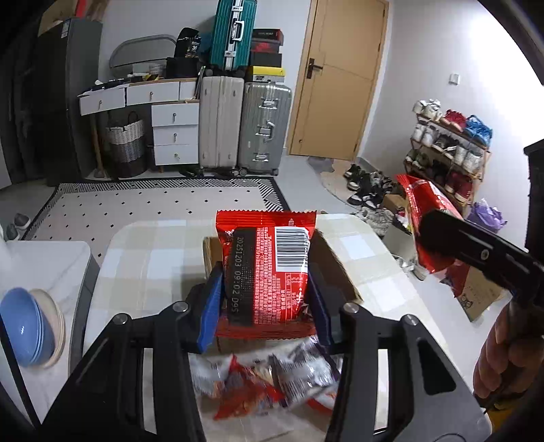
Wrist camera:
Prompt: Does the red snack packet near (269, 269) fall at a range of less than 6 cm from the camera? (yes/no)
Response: no

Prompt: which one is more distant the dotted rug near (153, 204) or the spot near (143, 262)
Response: dotted rug

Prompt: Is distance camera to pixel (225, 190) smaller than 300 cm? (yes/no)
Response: yes

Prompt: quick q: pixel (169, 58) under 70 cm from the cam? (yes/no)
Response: no

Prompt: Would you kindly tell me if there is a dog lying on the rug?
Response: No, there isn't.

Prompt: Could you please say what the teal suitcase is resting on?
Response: A grey suitcase

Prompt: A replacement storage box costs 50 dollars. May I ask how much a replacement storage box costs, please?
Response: 50 dollars

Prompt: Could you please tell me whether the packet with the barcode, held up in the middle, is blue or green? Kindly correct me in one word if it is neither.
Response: Red

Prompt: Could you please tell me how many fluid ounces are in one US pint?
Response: 16 fluid ounces

